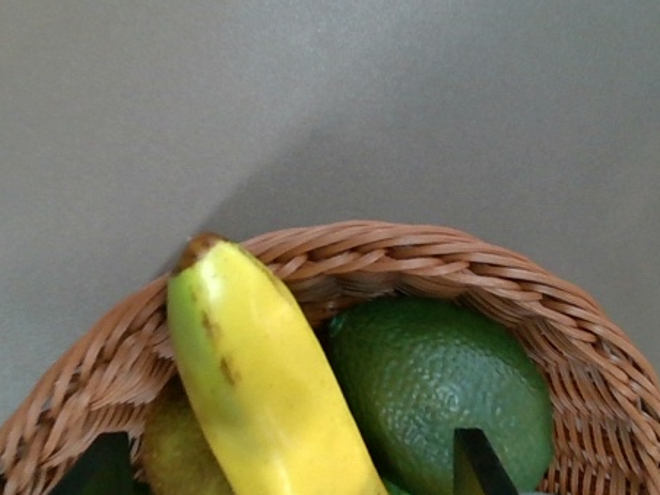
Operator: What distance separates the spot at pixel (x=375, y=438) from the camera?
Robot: ~179mm.
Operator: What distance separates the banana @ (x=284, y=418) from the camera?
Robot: ~142mm.
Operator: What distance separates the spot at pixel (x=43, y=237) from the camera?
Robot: ~221mm.
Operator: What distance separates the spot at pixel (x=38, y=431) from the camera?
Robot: ~175mm.
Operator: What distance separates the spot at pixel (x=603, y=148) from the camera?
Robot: ~252mm.
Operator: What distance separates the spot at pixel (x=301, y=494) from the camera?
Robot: ~144mm.
